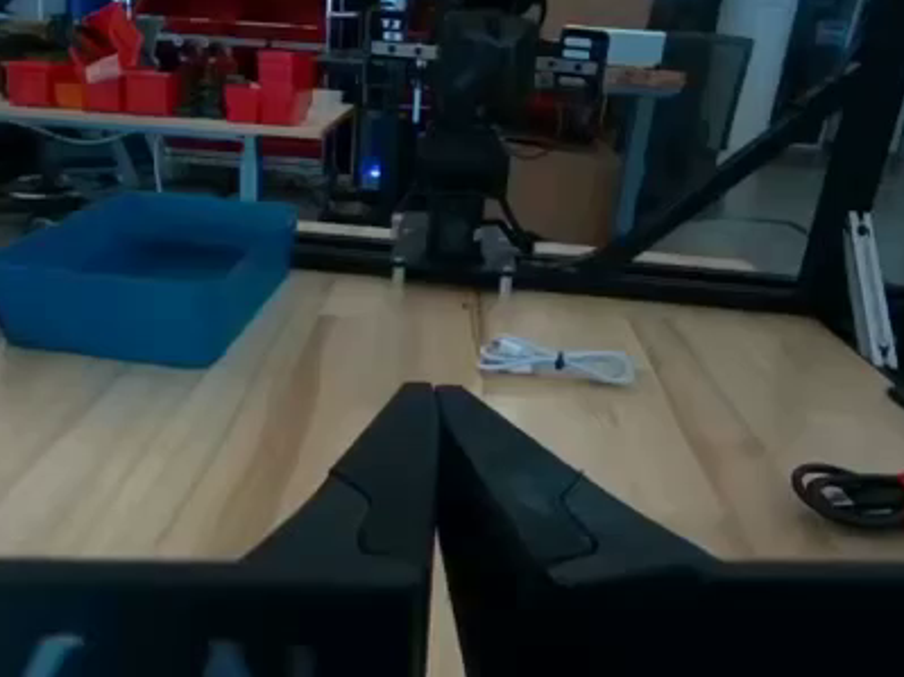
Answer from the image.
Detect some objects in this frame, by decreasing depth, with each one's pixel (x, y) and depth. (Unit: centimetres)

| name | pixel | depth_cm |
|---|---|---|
| cardboard box | [558, 193] | 243.7 |
| red plastic bin | [112, 21] | 230.8 |
| red plastic bin | [28, 82] | 227.8 |
| red plastic bin | [284, 105] | 221.3 |
| red plastic bin | [146, 91] | 220.4 |
| red plastic bin | [100, 96] | 220.4 |
| red plastic bin | [243, 100] | 220.3 |
| red plastic bin | [275, 66] | 218.6 |
| white cable bundle | [510, 354] | 57.9 |

